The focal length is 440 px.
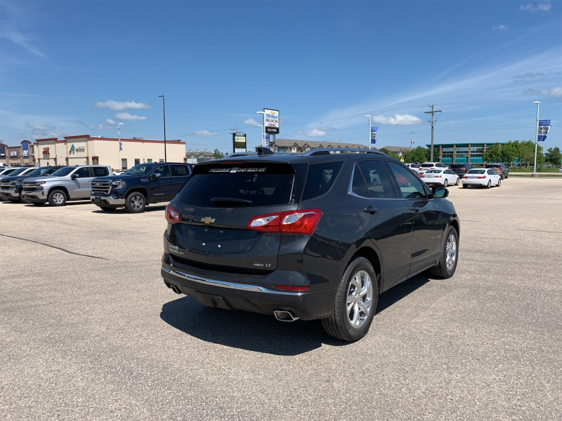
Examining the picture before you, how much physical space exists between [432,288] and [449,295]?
1.14 ft

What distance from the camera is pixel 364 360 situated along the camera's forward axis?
3666 mm

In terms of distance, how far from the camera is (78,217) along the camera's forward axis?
1445 cm

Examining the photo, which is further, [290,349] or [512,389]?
[290,349]

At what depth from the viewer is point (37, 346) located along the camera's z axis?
156 inches

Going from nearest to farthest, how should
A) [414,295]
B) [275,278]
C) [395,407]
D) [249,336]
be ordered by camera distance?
[395,407]
[275,278]
[249,336]
[414,295]

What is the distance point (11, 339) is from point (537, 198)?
945 inches

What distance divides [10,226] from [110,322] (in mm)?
9643

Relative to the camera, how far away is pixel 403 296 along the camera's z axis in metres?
5.46

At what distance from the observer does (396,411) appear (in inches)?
114

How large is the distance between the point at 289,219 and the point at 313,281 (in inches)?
21.4

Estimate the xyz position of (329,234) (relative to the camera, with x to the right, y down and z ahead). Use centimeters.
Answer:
(41, 20, 369)

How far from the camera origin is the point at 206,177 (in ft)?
14.1

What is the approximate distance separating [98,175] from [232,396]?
779 inches

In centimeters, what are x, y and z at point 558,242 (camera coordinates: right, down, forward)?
(578, 67, 911)

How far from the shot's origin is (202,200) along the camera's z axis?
4.09m

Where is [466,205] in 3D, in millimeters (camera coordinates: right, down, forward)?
(7942, -226, 18734)

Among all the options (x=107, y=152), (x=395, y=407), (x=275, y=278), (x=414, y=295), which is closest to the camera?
(x=395, y=407)

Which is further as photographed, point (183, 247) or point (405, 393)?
point (183, 247)

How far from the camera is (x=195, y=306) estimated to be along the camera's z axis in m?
5.12

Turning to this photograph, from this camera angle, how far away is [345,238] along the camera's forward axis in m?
3.82

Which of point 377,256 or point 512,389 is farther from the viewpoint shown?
point 377,256

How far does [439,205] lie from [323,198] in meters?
2.72
